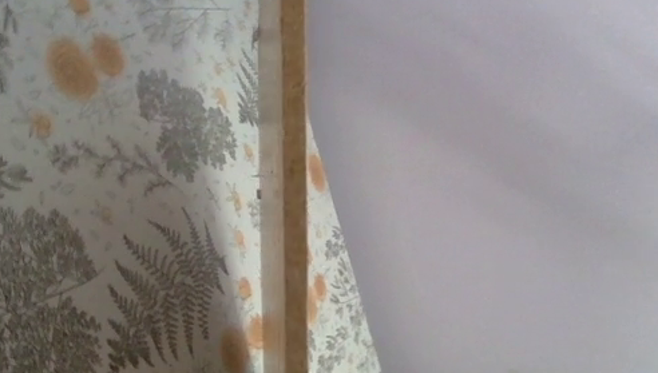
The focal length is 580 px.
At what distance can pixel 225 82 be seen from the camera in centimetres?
54.4

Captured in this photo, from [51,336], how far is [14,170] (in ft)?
0.30

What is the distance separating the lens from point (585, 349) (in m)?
0.71

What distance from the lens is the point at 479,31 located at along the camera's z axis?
0.69 metres

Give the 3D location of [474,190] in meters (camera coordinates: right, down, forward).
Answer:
(0.174, 0.007, 0.722)

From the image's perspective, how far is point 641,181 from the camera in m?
0.67

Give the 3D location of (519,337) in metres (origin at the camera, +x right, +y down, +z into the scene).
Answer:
(0.237, 0.190, 0.730)

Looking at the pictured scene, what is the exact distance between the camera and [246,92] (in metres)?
0.58

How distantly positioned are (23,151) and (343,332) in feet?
1.40

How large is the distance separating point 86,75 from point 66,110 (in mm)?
36

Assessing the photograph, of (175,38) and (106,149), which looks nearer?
(106,149)

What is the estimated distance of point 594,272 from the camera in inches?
27.27

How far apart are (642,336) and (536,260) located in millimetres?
145

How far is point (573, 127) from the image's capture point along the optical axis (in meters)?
0.68

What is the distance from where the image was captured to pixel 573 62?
0.67 metres

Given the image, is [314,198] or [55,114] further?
[314,198]

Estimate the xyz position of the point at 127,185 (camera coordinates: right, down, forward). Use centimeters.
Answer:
(-13.6, -0.1, 38.1)

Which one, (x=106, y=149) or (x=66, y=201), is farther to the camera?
(x=106, y=149)

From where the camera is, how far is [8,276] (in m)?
0.28

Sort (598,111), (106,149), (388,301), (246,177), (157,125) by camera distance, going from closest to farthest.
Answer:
(106,149) < (157,125) < (246,177) < (598,111) < (388,301)

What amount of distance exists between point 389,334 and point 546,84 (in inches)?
14.44

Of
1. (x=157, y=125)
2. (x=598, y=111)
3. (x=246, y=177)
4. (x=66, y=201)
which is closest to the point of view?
(x=66, y=201)

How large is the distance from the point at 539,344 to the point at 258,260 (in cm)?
40.6
